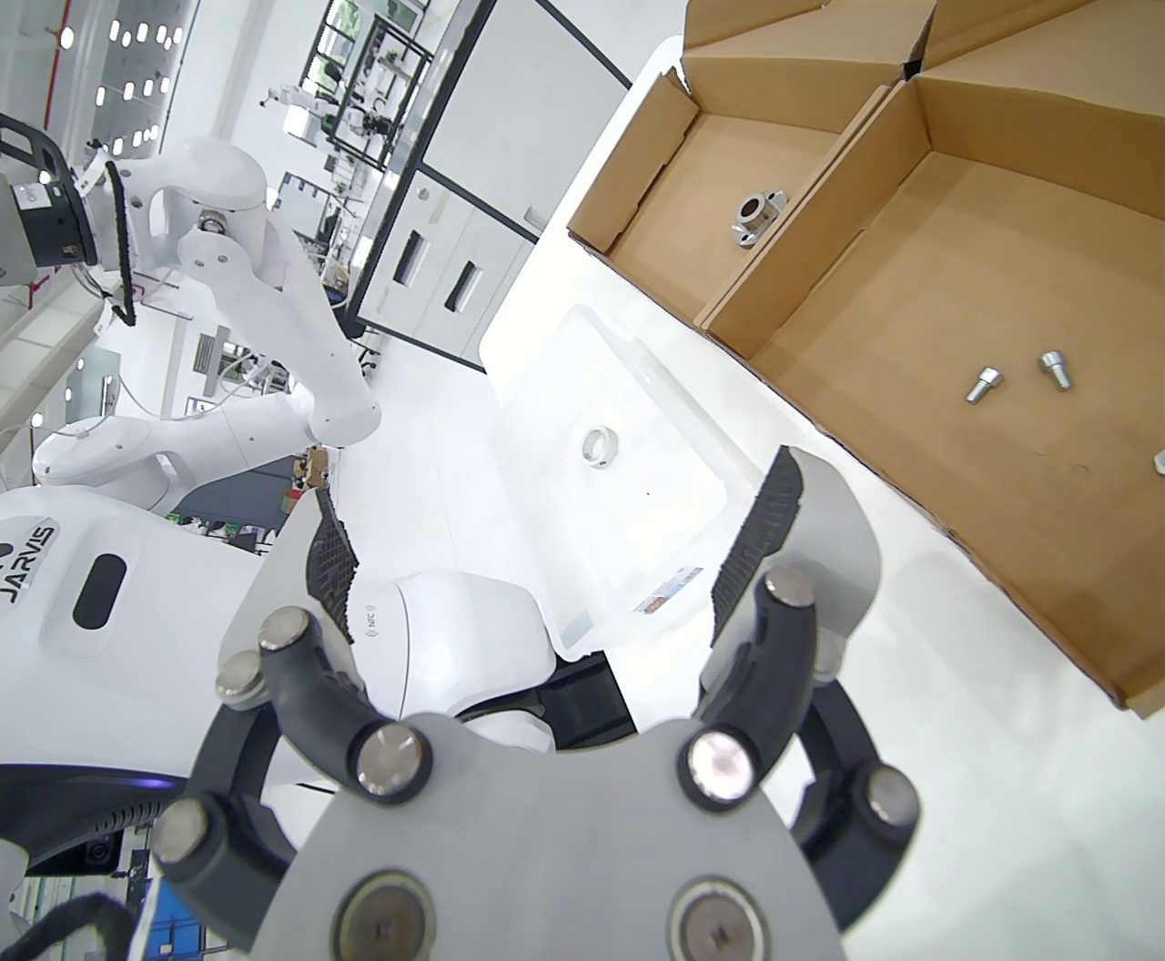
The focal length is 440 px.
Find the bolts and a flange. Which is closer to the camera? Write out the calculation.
Bolts: at (984, 385), depth ~ 23.9 cm
Flange: at (755, 217), depth ~ 39.1 cm
Compare the depths: 23.9 < 39.1
Closer: bolts
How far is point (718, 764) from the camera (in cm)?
5.5
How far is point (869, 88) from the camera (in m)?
0.300
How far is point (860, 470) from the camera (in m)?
0.291
